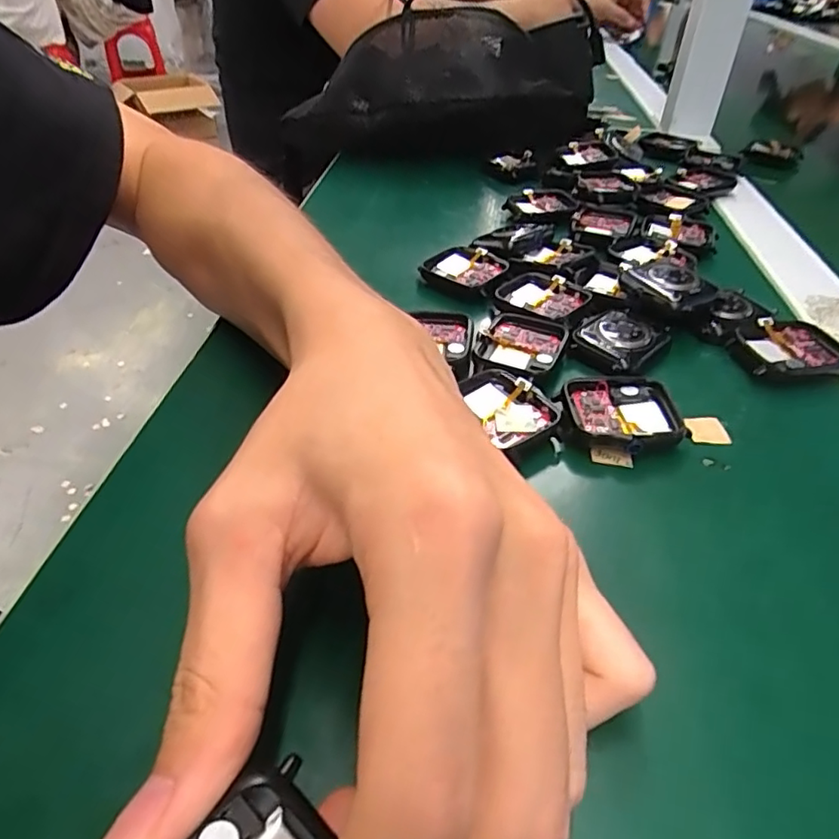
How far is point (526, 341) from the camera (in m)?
0.264
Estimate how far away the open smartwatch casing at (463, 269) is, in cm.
32.2
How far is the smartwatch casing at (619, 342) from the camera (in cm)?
27.0
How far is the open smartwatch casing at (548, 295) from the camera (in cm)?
29.5
